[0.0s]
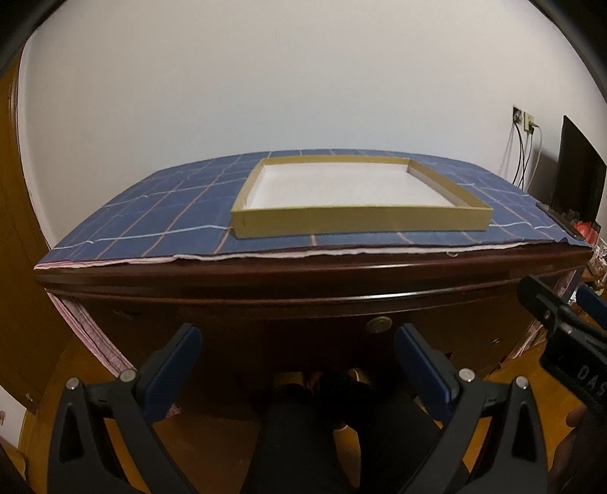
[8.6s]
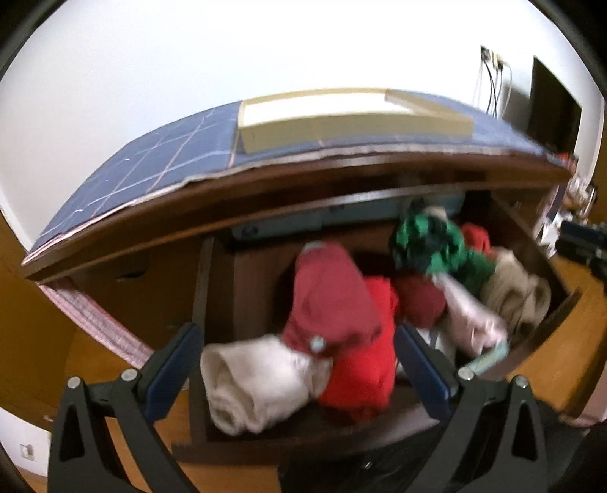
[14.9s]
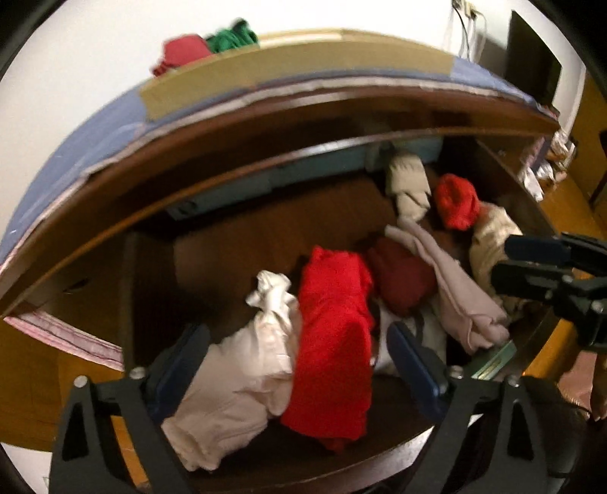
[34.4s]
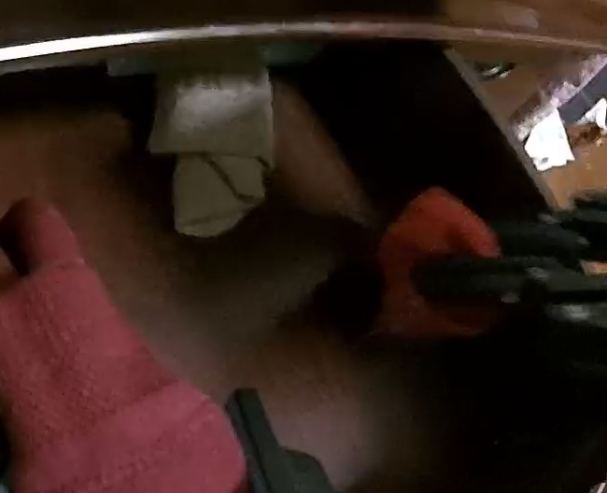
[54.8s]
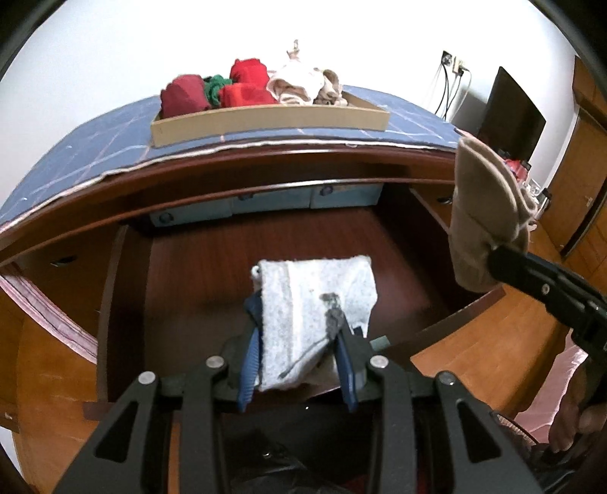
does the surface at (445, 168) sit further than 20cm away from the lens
yes
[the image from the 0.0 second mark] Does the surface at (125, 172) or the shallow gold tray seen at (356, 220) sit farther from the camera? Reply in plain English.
The surface at (125, 172), by depth.
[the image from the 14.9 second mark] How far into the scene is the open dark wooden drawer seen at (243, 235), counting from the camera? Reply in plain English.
26.3cm from the camera.
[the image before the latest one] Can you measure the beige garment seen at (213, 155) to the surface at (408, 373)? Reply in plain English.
About 15.3cm, straight-line.
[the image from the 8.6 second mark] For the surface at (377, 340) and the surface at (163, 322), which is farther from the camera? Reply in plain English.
The surface at (163, 322) is deeper.
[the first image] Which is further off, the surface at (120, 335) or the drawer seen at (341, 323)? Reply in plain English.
The surface at (120, 335) is the farther one.
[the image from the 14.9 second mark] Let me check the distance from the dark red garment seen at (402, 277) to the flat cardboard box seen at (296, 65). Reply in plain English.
Around 17.6cm.
